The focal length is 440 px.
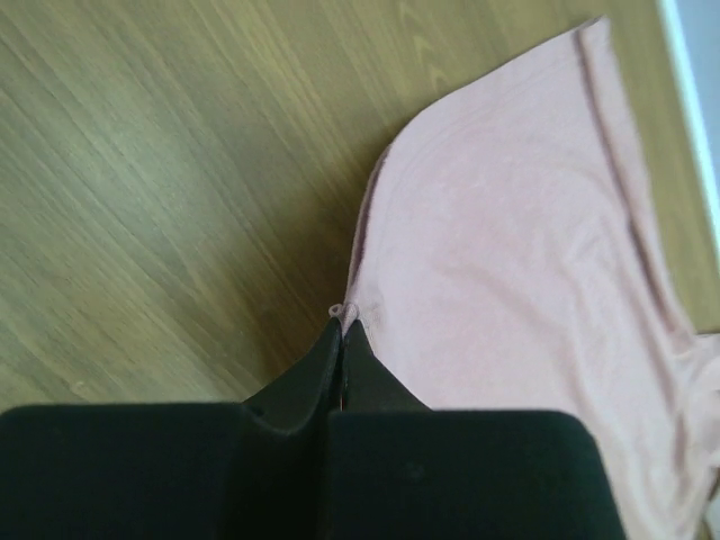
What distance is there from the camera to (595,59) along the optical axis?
1.243 feet

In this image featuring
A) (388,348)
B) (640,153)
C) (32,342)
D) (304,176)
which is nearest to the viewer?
(32,342)

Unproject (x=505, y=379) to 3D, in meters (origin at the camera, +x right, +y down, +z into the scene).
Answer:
(0.116, 0.085, 0.356)

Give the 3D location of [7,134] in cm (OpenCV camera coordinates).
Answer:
(-15.1, -6.0, 18.5)

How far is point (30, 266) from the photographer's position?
7.54 inches

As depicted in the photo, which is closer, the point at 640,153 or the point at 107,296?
the point at 107,296

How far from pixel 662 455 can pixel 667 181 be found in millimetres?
312

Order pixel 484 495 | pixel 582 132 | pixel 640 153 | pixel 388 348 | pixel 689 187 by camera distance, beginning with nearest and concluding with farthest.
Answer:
pixel 484 495 → pixel 388 348 → pixel 582 132 → pixel 640 153 → pixel 689 187

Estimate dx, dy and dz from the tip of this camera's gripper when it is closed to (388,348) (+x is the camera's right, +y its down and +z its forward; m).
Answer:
(0.023, 0.029, 0.142)

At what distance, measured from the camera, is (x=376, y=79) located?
276mm

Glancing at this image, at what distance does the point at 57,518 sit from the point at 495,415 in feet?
0.101

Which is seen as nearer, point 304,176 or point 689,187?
point 304,176

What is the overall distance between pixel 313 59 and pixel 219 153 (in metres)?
0.080

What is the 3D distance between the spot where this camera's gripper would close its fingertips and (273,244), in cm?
11.5

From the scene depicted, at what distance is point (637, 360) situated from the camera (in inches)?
17.99

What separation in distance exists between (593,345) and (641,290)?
88mm

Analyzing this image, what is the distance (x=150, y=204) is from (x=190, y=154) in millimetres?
32

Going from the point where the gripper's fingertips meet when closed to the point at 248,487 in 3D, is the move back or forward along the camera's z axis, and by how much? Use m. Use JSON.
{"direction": "back", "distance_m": 0.108}

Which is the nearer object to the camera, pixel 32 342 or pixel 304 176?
pixel 32 342

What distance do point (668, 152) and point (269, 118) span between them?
452 millimetres

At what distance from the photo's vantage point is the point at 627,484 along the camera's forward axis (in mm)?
466

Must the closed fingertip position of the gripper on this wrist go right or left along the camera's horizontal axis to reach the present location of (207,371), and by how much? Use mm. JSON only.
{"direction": "left", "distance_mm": 76}

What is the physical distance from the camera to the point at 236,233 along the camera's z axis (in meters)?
0.237

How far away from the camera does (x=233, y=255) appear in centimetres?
23.8

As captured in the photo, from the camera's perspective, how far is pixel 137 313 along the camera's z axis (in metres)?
0.215

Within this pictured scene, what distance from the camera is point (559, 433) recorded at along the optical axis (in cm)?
3.2

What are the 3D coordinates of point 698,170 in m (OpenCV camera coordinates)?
(0.394, -0.124, 0.512)
